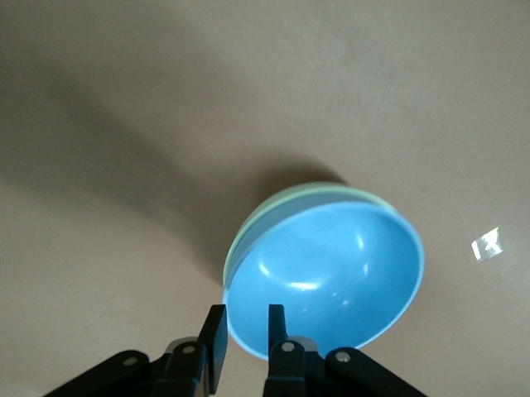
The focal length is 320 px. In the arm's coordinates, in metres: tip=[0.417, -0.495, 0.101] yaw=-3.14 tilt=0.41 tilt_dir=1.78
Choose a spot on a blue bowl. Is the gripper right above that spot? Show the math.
Blue bowl: at (320, 252)
Spot straight below the gripper: (242, 217)
Error right in the image ≈ 0.061 m
Error up in the image ≈ -0.024 m
Image right, in the arm's axes = (cos(yaw), sin(yaw)) = (cos(-3.14), sin(-3.14)) = (-1.000, -0.002)
Image up, in the arm's axes = (-sin(yaw), cos(yaw)) = (0.002, -1.000)
Move = error right * image right + error up * image up = 0.061 * (-1.000, -0.002) + (-0.024) * (0.002, -1.000) = (-0.061, 0.024) m
Goal = tip + move = (0.417, -0.495) + (-0.061, 0.024) = (0.356, -0.471) m
Distance to move = sqrt((-0.061)^2 + 0.024^2) = 0.066 m
Lined up (within 0.02 m)? 0.066 >= 0.02, so no
